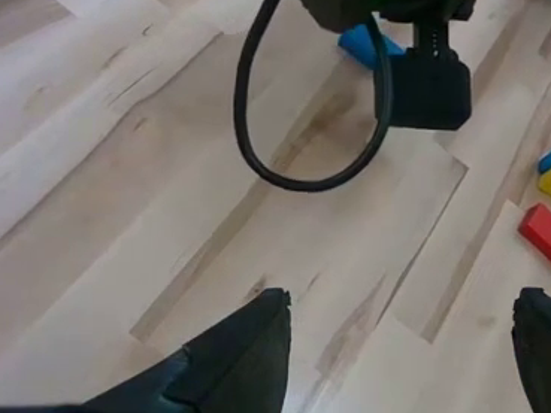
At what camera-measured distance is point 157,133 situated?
36.3cm

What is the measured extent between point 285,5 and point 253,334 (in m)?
0.401

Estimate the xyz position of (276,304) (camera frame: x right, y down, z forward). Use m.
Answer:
(0.001, 0.019, 0.096)

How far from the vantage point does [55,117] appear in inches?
13.92

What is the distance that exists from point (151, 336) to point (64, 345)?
47 millimetres

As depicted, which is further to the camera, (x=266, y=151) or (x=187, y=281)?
(x=266, y=151)

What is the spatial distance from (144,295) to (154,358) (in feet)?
0.130

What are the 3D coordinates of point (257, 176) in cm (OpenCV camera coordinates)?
(-1.2, -2.2, 36.5)

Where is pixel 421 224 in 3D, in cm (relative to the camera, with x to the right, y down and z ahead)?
(11.8, 1.4, 37.7)

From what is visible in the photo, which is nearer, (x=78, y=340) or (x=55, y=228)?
(x=78, y=340)

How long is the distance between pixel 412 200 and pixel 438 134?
0.239ft

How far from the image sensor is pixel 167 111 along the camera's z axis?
1.218 ft

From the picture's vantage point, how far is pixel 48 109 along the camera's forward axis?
1.163ft

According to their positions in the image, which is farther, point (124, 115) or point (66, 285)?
point (124, 115)

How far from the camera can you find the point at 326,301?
0.340m

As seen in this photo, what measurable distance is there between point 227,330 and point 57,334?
0.256m

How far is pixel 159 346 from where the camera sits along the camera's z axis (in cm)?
31.1

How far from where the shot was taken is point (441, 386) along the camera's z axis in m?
0.332

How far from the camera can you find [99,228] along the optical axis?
0.332 m

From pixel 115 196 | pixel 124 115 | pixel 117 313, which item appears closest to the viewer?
pixel 117 313

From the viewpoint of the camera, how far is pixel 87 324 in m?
0.309

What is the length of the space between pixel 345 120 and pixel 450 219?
12.0cm

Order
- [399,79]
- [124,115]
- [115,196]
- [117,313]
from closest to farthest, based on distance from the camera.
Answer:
[399,79] < [117,313] < [115,196] < [124,115]
